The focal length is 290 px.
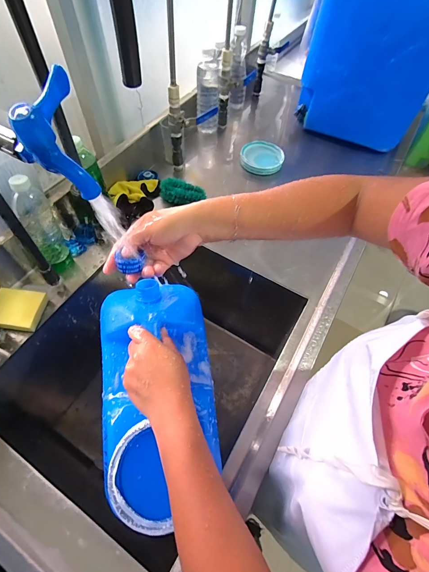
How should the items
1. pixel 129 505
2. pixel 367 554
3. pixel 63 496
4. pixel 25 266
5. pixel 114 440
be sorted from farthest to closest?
pixel 25 266, pixel 63 496, pixel 114 440, pixel 129 505, pixel 367 554

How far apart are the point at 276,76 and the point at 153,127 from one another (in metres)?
0.69

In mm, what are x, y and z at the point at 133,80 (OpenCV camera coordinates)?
(-85, -211, 305)

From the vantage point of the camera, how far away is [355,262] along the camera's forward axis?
0.69m

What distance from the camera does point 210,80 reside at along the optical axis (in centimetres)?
83.3

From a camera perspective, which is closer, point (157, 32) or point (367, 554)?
point (367, 554)

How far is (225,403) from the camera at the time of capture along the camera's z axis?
84.4cm

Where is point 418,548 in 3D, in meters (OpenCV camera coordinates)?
(0.120, 0.157, 0.174)

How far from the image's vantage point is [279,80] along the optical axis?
117.4 cm

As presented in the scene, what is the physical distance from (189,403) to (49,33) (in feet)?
2.44

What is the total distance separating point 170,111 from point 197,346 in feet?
1.86

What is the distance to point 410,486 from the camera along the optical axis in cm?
19.4

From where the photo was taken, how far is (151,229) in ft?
1.21

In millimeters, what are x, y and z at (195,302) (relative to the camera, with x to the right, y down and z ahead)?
(-35, 30, 481)

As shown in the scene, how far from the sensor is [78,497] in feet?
1.38

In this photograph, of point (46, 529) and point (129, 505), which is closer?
point (129, 505)

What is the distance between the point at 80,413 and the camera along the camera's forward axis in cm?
80.0

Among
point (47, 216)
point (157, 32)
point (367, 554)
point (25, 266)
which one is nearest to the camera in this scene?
point (367, 554)

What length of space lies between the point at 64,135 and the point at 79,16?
0.30 m

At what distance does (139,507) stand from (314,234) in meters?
0.40

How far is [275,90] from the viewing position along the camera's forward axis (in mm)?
1162

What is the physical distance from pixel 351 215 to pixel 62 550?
599 millimetres

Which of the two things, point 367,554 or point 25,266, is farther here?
point 25,266
